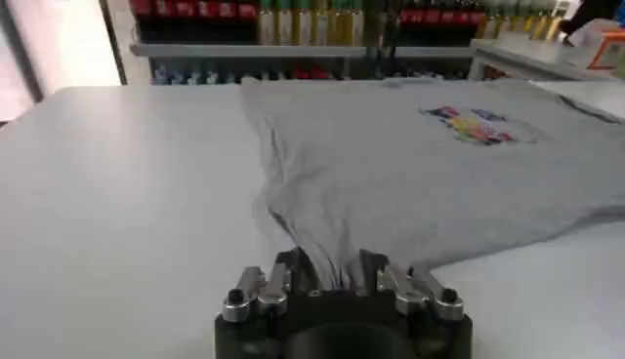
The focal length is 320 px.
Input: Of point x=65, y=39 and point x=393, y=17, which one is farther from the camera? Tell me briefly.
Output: Point x=65, y=39 is further away.
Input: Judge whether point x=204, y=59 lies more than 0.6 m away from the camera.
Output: Yes
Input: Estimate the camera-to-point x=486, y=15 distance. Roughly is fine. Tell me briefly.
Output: It's roughly 1.3 m from the lens.
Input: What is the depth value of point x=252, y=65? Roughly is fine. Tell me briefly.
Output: I'd say 1.3 m.
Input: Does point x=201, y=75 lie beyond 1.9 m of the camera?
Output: No
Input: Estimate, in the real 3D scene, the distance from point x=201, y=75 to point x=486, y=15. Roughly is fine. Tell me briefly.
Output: About 1.1 m, straight-line.
